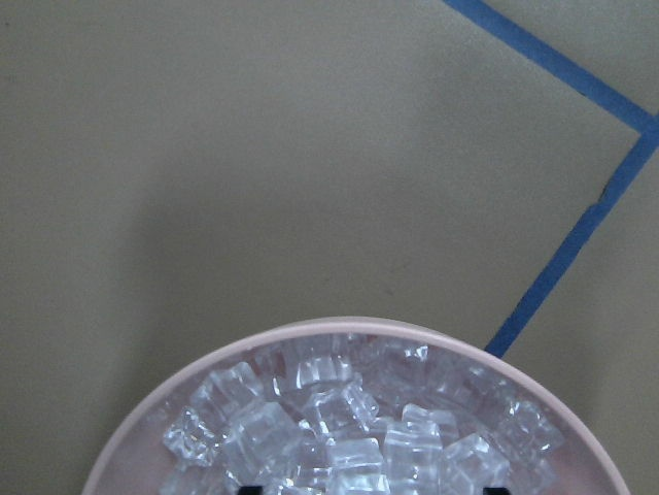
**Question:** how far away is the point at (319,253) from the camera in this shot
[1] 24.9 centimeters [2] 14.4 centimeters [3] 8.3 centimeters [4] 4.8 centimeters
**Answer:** [1]

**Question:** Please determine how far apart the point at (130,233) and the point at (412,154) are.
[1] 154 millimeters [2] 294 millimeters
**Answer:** [1]

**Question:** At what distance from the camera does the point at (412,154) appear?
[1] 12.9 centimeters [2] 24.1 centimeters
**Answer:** [2]

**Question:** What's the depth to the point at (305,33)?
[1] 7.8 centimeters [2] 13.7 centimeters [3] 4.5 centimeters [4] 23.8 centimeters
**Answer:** [4]

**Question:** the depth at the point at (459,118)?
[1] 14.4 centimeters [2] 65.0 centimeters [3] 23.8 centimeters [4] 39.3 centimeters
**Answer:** [3]

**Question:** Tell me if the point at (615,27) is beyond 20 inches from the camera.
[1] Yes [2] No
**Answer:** [2]

